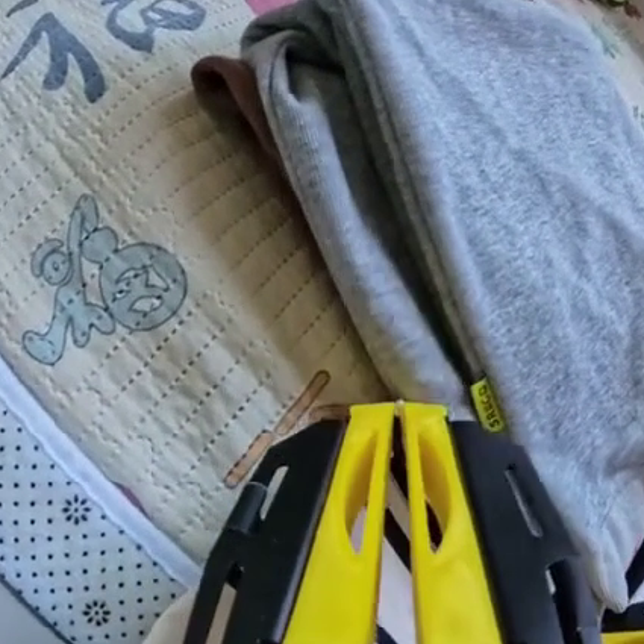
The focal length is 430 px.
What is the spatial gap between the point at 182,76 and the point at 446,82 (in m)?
0.12

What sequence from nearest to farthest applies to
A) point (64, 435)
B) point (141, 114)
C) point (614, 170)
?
1. point (64, 435)
2. point (141, 114)
3. point (614, 170)

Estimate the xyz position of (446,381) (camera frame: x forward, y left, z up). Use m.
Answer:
(0.165, -0.050, -0.023)

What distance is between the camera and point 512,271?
0.18m

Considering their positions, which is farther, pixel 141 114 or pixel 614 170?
pixel 614 170

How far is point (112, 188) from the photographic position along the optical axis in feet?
0.55

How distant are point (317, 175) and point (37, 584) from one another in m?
0.18

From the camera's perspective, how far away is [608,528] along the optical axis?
18.1cm

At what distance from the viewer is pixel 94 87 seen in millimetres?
175

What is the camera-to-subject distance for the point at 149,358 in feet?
0.52

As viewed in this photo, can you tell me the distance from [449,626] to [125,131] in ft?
0.69

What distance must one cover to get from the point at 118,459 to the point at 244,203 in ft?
0.37

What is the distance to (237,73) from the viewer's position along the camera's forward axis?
0.542 feet

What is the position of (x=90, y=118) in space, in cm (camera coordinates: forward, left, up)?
(17.1, 10.6, 9.3)

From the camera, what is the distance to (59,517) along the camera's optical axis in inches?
5.06

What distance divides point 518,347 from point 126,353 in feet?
0.53

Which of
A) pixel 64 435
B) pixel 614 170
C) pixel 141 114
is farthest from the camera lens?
pixel 614 170

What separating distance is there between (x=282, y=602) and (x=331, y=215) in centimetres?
12.9

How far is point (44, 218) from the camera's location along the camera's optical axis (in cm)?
15.5

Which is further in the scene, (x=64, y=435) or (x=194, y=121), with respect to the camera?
(x=194, y=121)

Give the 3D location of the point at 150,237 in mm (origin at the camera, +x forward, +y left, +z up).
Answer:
(167, 69, 35)

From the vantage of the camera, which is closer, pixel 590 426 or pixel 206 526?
pixel 206 526

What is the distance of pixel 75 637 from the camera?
0.376ft
